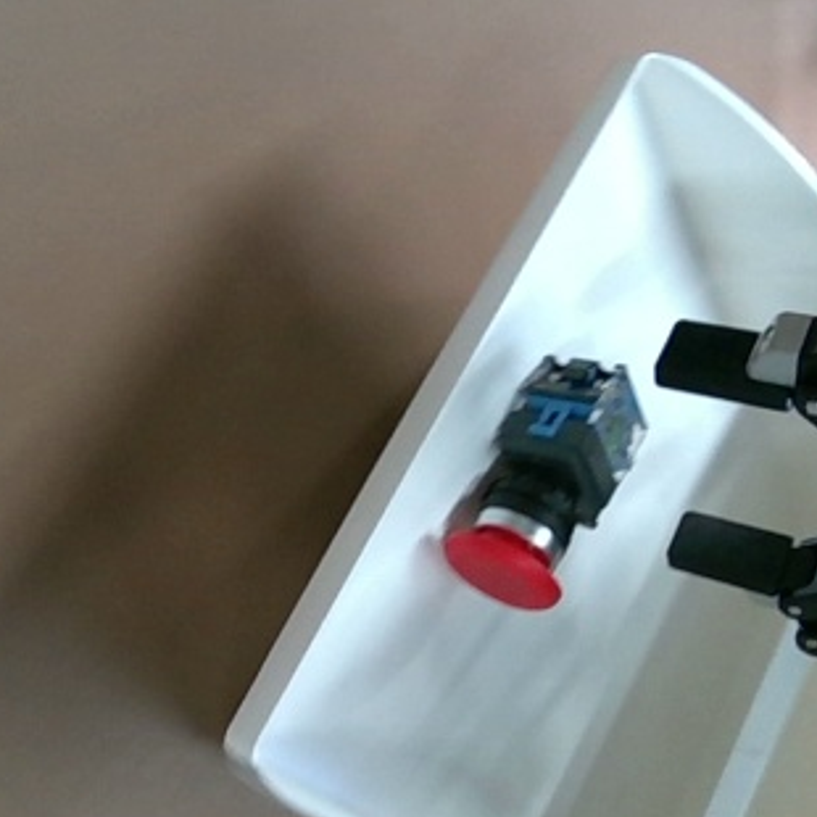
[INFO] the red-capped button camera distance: 308 millimetres
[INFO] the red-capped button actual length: 37 millimetres
